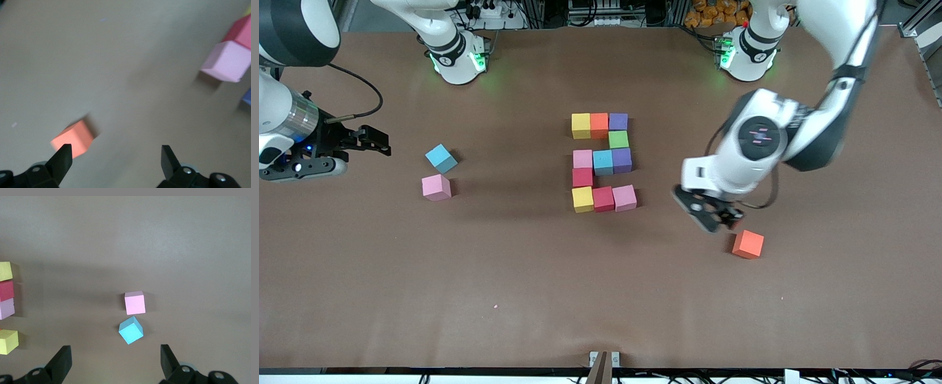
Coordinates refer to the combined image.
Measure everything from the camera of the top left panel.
<question>Is the loose orange block at x=72, y=138 positioned to the left or right of the gripper in this frame? Reply in plain English.</question>
<answer>From the hand's current position, the loose orange block at x=72, y=138 is to the left.</answer>
<question>to reach the pink block at x=228, y=61 the gripper should move how much each direction in its frame
(in centimeters) Reply in plain English.</question>
<answer>The end effector reaches the pink block at x=228, y=61 with its fingertips after moving 21.2 cm right, 11.8 cm up and 14.6 cm forward.</answer>
<question>Tell me how much farther the gripper must advance to line up with the loose orange block at x=72, y=138. (in centimeters) Reply in plain English.</question>
<answer>The forward offset of the loose orange block at x=72, y=138 from the gripper's fingertips along the approach axis is 17.3 cm.</answer>
